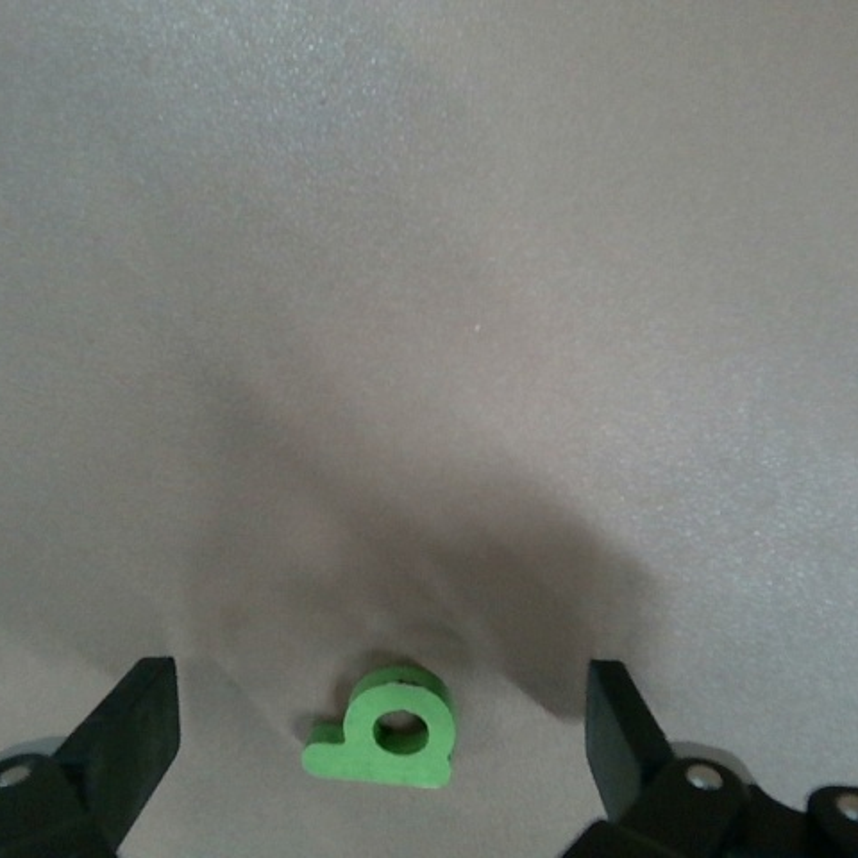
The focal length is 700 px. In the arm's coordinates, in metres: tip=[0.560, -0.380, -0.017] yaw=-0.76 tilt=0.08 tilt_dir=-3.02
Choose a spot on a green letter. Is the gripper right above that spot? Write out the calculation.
Green letter: at (388, 731)
Where the gripper would land: (382, 698)
Error right in the image ≈ 0.003 m
Error up in the image ≈ 0.000 m
Image right, in the arm's axes = (cos(yaw), sin(yaw)) = (cos(-0.76), sin(-0.76)) = (0.725, -0.689)
Image up, in the arm's axes = (-sin(yaw), cos(yaw)) = (0.689, 0.725)
Move = error right × image right + error up × image up = 0.003 × (0.725, -0.689) + 0.000 × (0.689, 0.725) = (0.002, -0.002) m
Goal = tip + move = (0.560, -0.380) + (0.002, -0.002) = (0.562, -0.382) m
Distance to move = √(0.002² + (-0.002)²) = 0.003 m
Lined up (within 0.02 m)? 0.003 < 0.02, so yes
